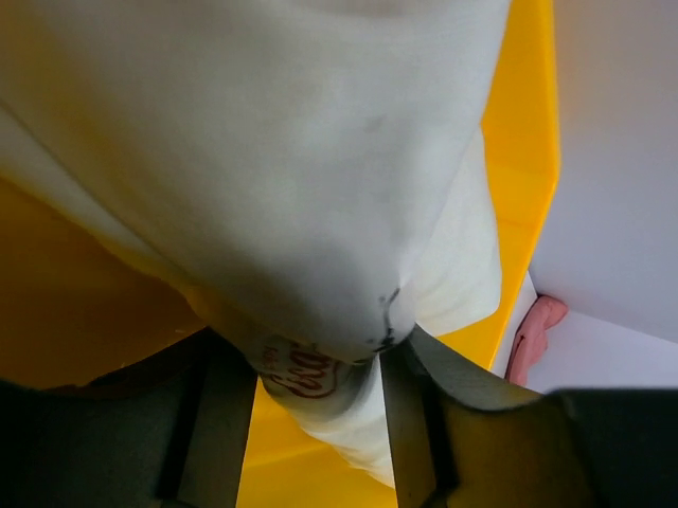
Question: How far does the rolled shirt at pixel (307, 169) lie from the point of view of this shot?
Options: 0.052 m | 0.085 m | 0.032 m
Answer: 0.085 m

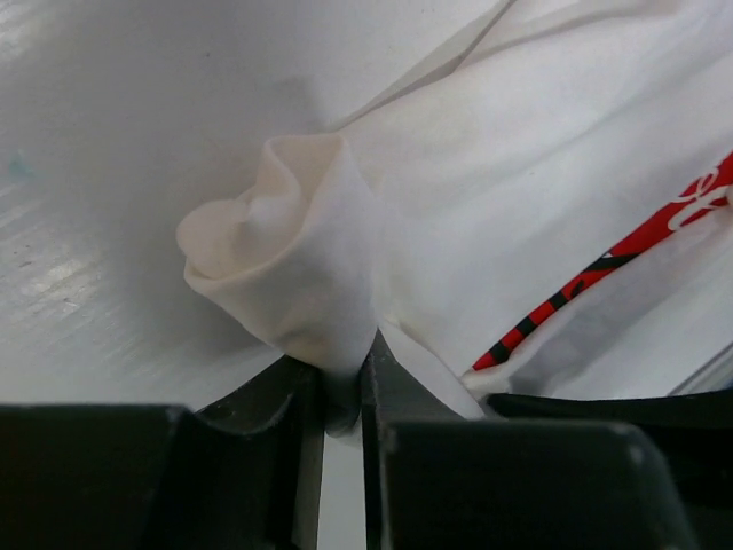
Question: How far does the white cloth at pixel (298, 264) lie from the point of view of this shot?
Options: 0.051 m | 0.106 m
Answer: 0.106 m

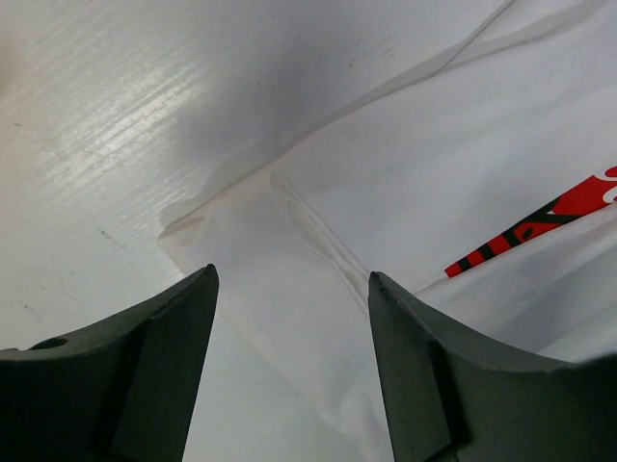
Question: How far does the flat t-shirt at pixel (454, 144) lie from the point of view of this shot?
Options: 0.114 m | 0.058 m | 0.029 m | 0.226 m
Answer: 0.226 m

